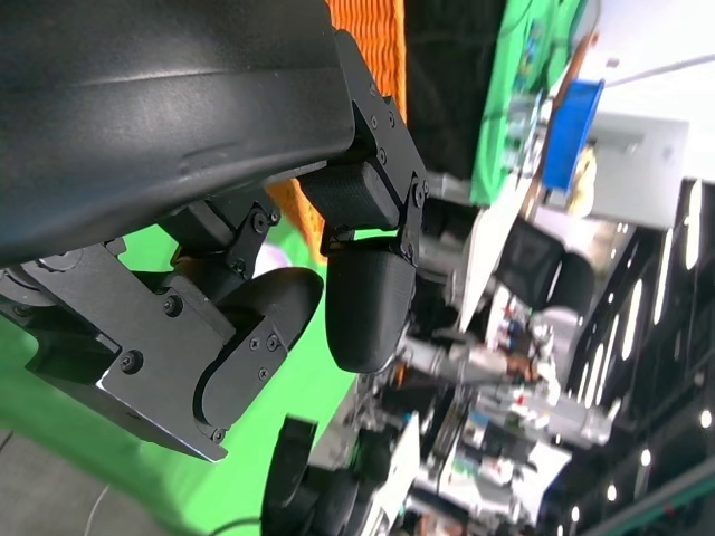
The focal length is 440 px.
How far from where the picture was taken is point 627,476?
469.2cm

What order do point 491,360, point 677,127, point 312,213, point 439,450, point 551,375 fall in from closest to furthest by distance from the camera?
point 312,213, point 677,127, point 551,375, point 491,360, point 439,450

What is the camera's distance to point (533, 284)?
207.8 cm

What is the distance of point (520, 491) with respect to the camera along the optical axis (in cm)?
437.4

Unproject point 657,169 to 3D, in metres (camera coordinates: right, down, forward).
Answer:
(0.925, -0.318, 1.371)

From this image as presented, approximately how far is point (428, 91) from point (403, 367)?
2444mm

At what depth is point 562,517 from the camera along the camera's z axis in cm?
494.3

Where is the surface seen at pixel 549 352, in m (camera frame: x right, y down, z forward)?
(1.059, 0.478, 2.517)

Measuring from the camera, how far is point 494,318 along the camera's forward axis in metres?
2.899

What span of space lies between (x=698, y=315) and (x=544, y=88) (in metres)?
4.676

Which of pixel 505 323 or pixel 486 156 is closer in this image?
pixel 486 156

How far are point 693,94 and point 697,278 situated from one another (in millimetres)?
3646

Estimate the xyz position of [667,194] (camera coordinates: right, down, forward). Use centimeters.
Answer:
(92.4, -22.8, 132.3)

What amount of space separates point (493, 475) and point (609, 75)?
333.4cm

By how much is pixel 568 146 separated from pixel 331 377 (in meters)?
0.791

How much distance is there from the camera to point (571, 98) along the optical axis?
3.277 feet

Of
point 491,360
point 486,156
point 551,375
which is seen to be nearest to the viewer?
point 486,156

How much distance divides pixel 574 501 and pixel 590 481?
0.980 feet

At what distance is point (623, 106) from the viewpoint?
1972 millimetres

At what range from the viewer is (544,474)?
14.152 ft

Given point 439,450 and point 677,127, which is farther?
point 439,450

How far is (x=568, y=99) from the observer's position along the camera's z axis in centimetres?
100.2

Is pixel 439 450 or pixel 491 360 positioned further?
pixel 439 450
